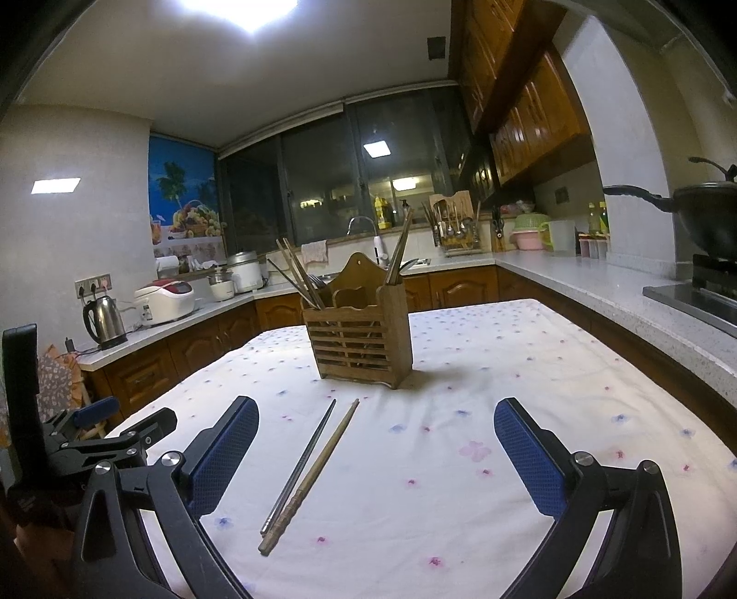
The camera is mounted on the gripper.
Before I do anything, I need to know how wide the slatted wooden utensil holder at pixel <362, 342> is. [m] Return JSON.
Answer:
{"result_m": 0.153}
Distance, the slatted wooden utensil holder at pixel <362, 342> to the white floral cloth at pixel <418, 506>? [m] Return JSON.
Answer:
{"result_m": 0.235}
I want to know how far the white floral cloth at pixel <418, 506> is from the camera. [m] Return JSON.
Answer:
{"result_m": 0.176}
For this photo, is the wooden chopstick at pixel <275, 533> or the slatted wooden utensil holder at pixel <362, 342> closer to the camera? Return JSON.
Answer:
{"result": "wooden chopstick"}
